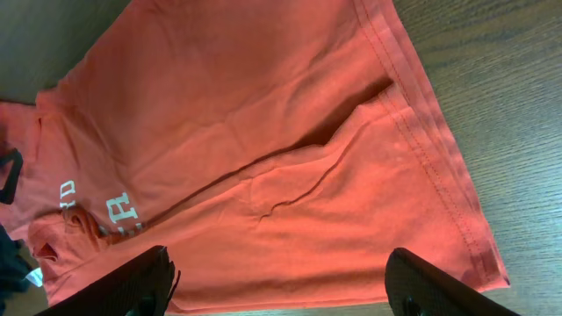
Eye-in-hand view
the shirt located at (262, 132) side relative to gripper (left/right): left
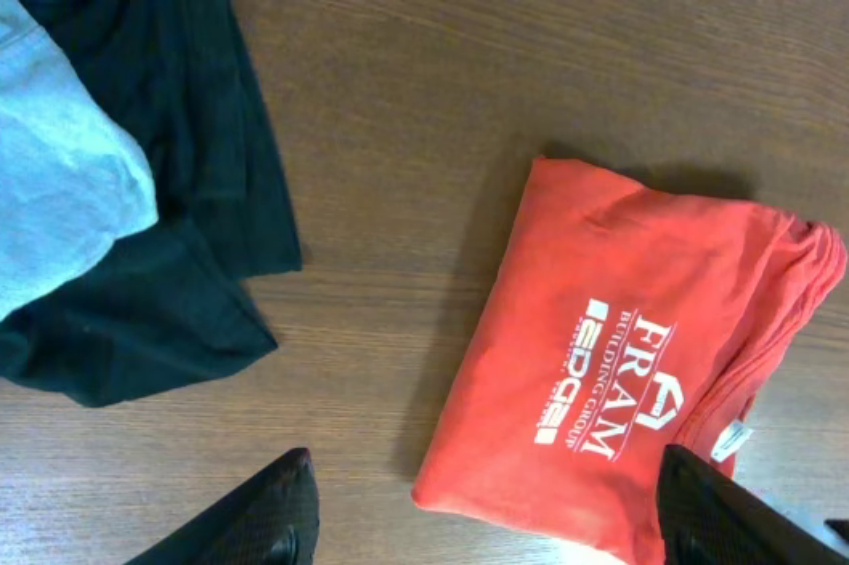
the small white label located at (732, 437) side relative to gripper (left/right): right
